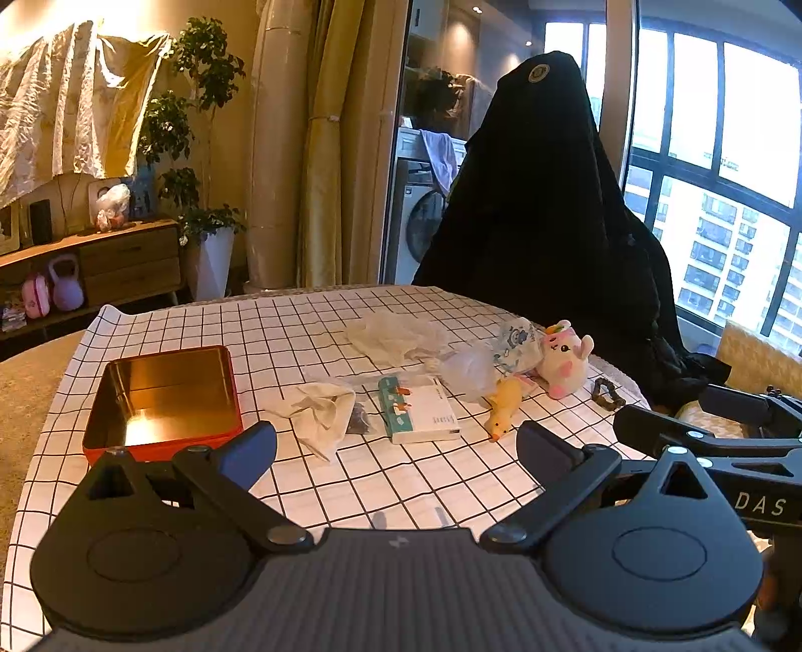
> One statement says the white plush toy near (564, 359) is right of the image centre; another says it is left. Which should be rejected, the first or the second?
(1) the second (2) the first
1
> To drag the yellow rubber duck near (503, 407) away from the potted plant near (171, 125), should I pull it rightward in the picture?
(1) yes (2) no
1
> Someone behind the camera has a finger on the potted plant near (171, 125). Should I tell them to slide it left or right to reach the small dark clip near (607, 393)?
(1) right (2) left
1
